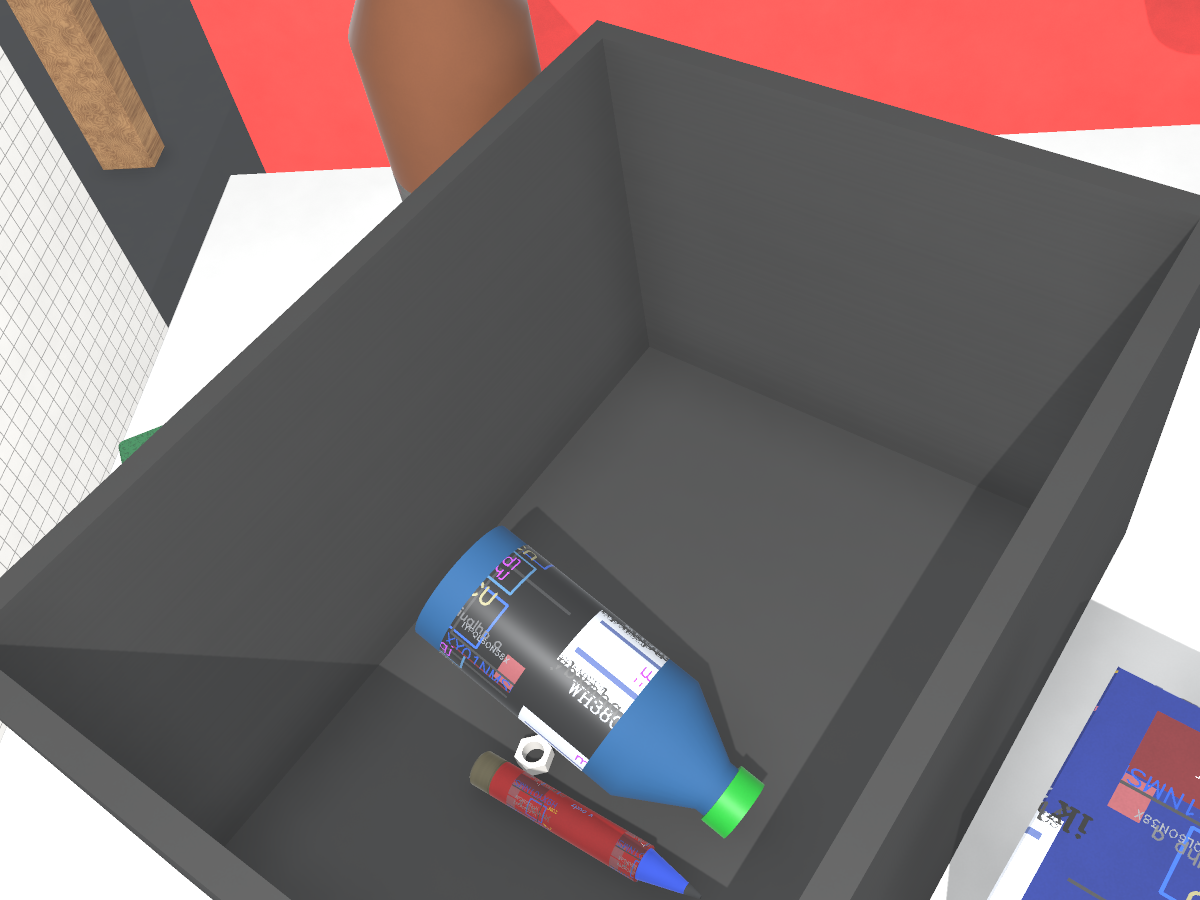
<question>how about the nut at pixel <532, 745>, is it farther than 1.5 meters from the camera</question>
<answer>No</answer>
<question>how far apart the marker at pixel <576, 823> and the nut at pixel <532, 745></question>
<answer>About 0.053 meters</answer>
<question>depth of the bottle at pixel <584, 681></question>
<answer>About 0.537 meters</answer>
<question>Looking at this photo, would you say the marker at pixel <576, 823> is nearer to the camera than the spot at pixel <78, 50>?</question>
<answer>Yes</answer>
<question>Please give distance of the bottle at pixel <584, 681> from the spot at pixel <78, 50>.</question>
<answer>About 2.184 meters</answer>
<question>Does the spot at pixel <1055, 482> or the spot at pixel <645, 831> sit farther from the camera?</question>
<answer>The spot at pixel <645, 831></answer>
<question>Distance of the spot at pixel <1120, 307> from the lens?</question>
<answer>About 0.514 meters</answer>
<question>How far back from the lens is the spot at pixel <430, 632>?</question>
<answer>About 0.561 meters</answer>
